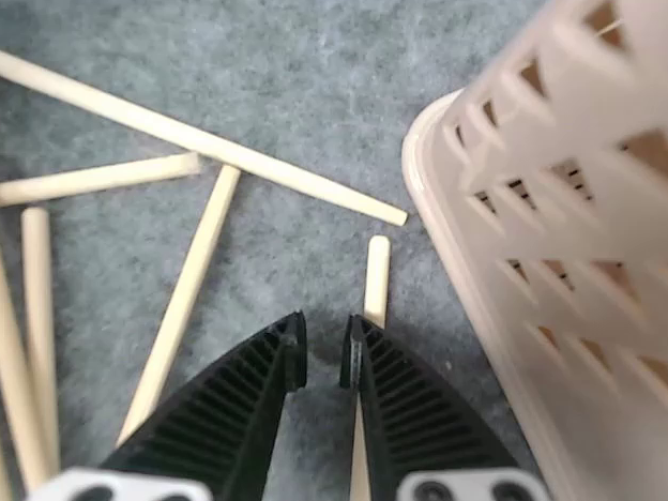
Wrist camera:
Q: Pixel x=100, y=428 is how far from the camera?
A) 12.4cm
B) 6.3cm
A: A
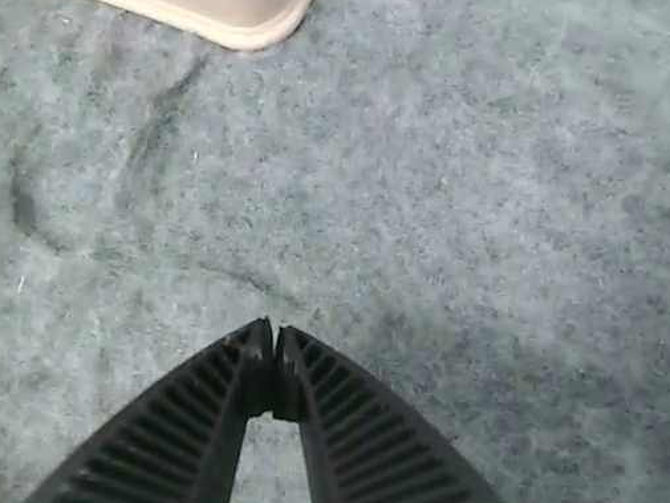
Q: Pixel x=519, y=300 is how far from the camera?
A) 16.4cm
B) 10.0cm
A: A
